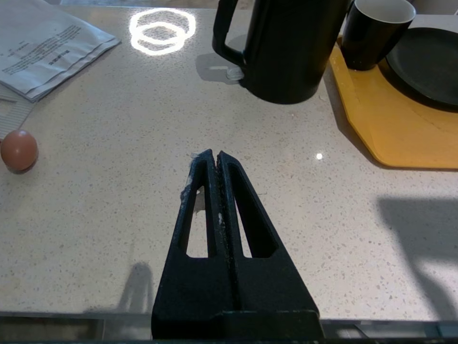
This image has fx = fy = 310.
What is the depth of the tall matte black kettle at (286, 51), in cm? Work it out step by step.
Real size ≈ 16.7 cm
Opposite edges: (215, 51), (331, 51)
Apparent size = 331 - 215 = 116 px
Distance from the camera = focal length * real size / apparent size = 310 * 16.7 / 116 = 44.6 cm
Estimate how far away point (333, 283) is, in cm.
35.4
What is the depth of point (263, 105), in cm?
50.4
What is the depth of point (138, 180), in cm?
42.3
